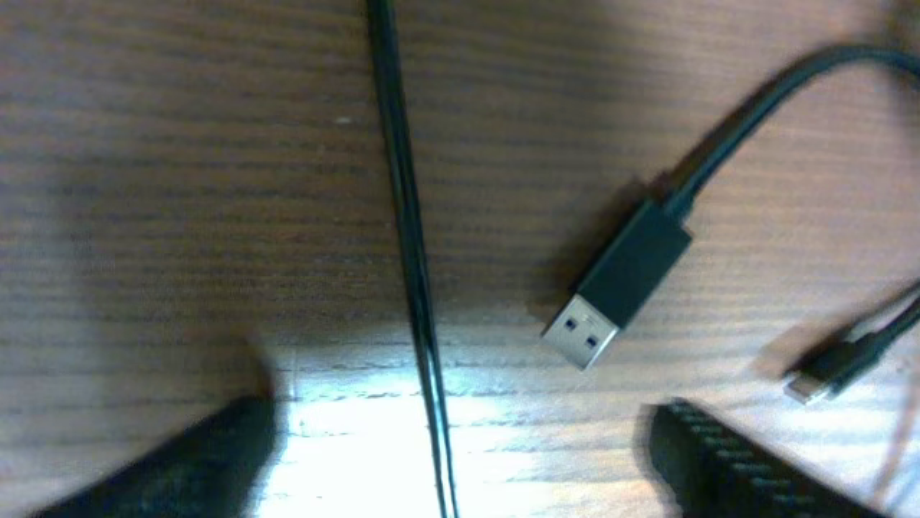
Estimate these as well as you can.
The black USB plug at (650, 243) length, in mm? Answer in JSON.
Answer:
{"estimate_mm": 39}
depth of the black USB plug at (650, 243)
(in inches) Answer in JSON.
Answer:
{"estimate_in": 4.1}
